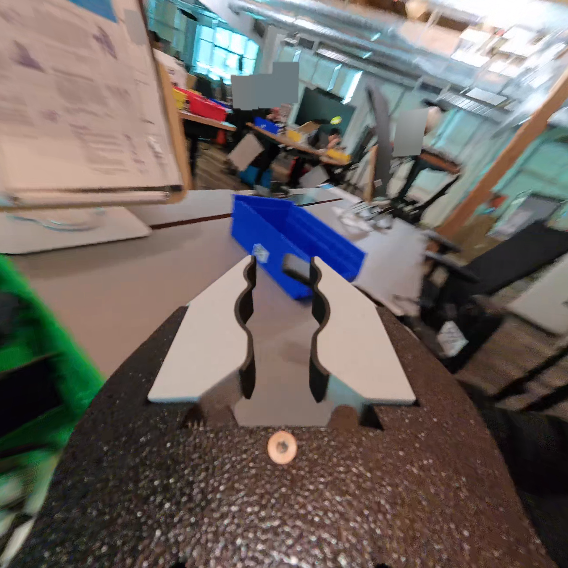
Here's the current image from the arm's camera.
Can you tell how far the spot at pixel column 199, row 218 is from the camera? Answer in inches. The spot at pixel column 199, row 218 sits about 24.8 in away.
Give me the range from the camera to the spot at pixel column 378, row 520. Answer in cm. I'd say 4.1 cm.
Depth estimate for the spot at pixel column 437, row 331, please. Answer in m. Roughly 1.171 m.
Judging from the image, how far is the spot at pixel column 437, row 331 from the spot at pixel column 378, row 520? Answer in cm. Around 136.3 cm, point to point.
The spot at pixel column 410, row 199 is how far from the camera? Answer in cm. I'd estimate 319.0 cm.
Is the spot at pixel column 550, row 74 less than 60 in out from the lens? No.
